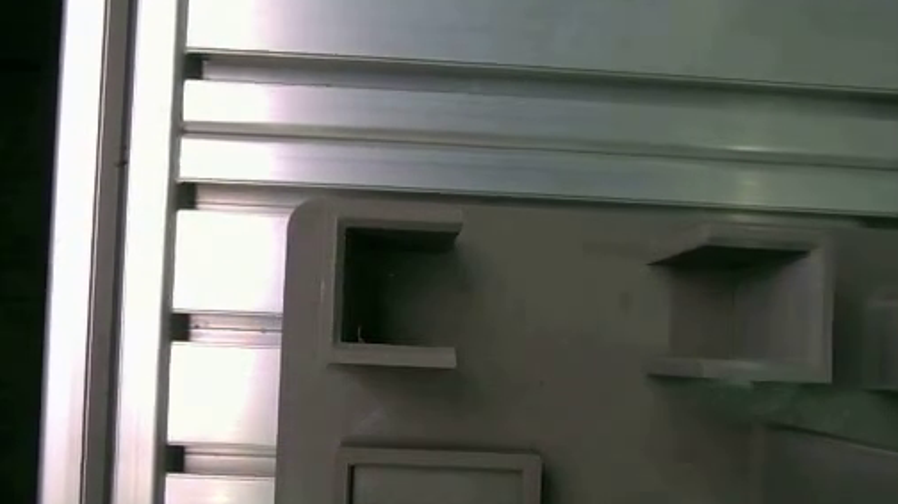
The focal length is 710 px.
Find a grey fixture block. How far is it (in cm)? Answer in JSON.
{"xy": [751, 285], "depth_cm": 20.1}
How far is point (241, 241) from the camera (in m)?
0.214
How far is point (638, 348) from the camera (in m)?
0.210
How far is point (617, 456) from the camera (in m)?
0.209
